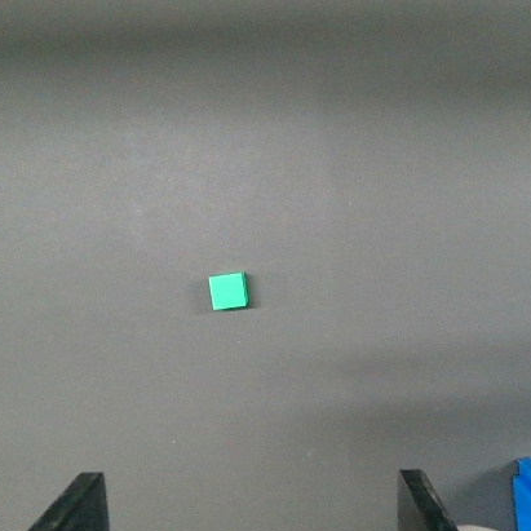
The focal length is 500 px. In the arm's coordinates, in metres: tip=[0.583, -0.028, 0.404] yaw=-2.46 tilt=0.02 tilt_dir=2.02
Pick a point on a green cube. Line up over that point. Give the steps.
Green cube: at (228, 287)
Going straight down, the gripper lands at: (278, 332)
Gap right in the image ≈ -0.052 m
Gap up in the image ≈ 0.054 m
Image right, in the arm's axes = (cos(yaw), sin(yaw)) = (cos(-2.46), sin(-2.46)) = (-0.777, -0.630)
Image up, in the arm's axes = (-sin(yaw), cos(yaw)) = (0.630, -0.777)
Move = gap right × image right + gap up × image up = -0.052 × (-0.777, -0.630) + 0.054 × (0.630, -0.777) = (0.074, -0.009) m
Goal = tip + move = (0.583, -0.028) + (0.074, -0.009) = (0.657, -0.037) m
Distance to move = √(0.074² + (-0.009)²) = 0.075 m
Lined up already (within 0.02 m)? 0.075 ≥ 0.02, so no
